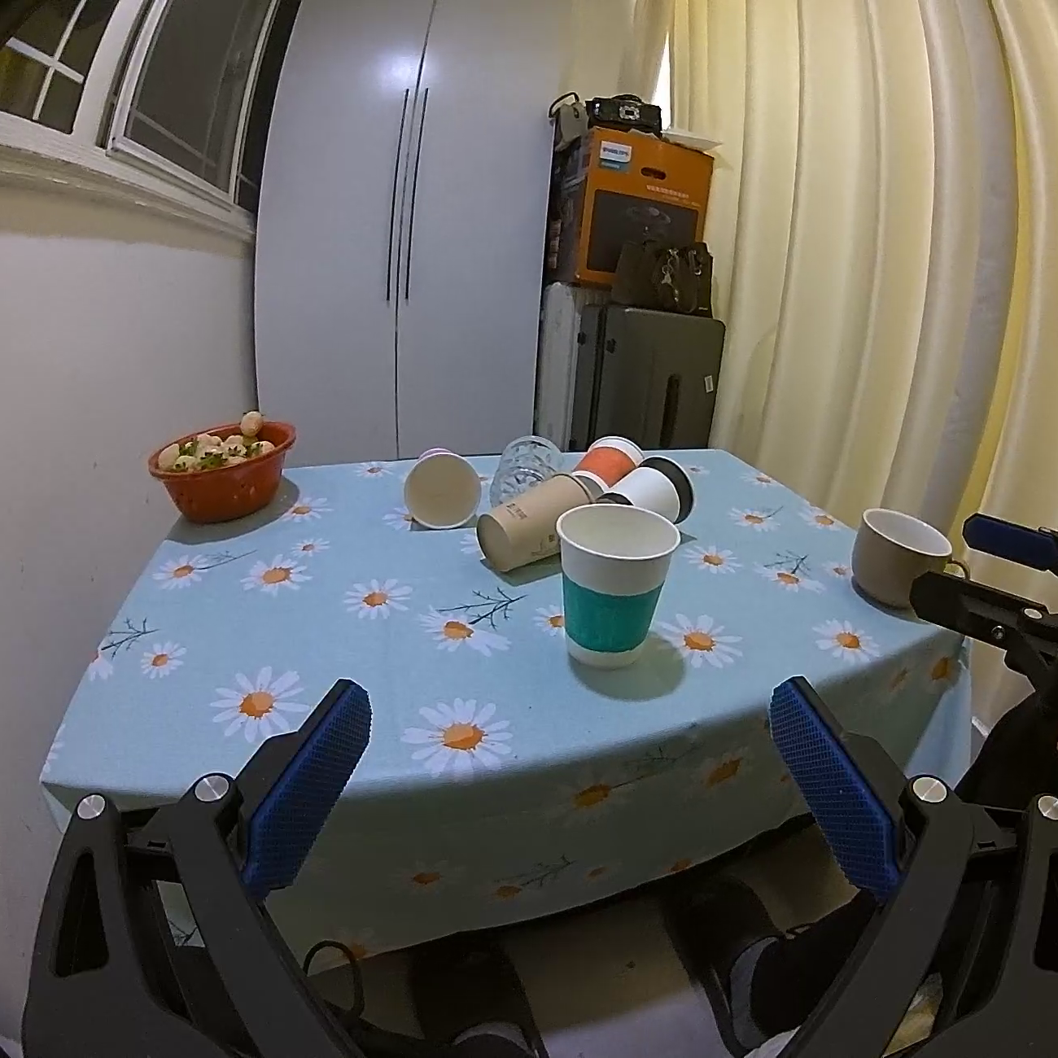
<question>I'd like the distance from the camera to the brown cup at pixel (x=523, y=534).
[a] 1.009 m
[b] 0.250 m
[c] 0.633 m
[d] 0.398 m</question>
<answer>[d] 0.398 m</answer>
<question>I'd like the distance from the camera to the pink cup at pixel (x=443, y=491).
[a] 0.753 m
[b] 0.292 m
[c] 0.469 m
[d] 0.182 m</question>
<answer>[c] 0.469 m</answer>
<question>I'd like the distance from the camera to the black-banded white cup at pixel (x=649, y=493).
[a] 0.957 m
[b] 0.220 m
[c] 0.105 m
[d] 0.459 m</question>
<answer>[d] 0.459 m</answer>
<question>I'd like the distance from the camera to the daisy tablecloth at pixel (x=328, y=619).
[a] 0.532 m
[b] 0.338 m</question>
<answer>[b] 0.338 m</answer>
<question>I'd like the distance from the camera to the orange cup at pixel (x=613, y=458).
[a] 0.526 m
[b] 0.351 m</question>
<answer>[a] 0.526 m</answer>
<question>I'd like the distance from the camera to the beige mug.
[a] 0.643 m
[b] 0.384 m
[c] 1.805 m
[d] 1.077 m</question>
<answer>[b] 0.384 m</answer>
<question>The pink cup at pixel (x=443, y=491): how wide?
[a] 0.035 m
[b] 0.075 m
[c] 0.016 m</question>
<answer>[b] 0.075 m</answer>
